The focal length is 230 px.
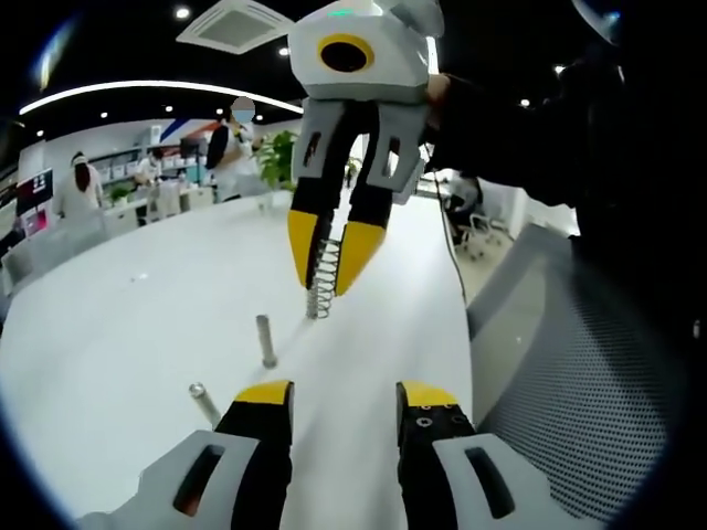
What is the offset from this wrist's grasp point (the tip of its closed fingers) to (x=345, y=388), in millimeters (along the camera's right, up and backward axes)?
(-10, -46, -79)

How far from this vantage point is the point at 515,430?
134 mm

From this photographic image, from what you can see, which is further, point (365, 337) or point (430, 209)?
point (430, 209)

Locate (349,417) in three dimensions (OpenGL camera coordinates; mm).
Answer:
(-2, -119, -166)

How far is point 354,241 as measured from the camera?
0.429ft

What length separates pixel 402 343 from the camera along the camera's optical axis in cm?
25.6

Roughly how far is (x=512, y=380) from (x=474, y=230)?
3731mm

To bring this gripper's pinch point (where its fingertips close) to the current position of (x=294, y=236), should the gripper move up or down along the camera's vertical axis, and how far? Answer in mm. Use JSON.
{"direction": "up", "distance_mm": 81}

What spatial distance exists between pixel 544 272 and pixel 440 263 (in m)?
0.281

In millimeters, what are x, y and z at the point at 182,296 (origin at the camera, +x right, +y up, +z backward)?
(-270, -37, -300)

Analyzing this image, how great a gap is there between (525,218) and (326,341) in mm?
4517

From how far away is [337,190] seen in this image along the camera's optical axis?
14.9 centimetres

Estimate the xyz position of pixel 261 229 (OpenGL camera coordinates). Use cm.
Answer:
(-27.7, 13.4, -66.5)

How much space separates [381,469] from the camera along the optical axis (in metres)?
0.122

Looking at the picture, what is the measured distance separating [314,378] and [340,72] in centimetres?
23.7

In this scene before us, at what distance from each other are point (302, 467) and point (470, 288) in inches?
97.90

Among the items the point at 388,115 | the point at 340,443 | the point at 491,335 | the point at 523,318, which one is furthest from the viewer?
the point at 491,335

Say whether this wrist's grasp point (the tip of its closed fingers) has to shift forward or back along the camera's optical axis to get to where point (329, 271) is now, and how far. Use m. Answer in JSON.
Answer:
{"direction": "forward", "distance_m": 0.029}

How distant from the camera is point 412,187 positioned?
0.423 feet

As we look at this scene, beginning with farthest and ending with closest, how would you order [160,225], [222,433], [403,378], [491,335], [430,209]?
[430,209]
[160,225]
[491,335]
[403,378]
[222,433]

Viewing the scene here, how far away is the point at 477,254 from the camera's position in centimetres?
320.5

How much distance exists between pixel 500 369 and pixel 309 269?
256 mm

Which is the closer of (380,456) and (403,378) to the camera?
(380,456)

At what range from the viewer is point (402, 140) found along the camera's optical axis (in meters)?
0.120

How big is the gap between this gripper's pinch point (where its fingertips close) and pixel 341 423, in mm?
77

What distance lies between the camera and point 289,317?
28.6 centimetres

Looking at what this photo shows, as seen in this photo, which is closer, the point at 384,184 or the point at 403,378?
the point at 384,184
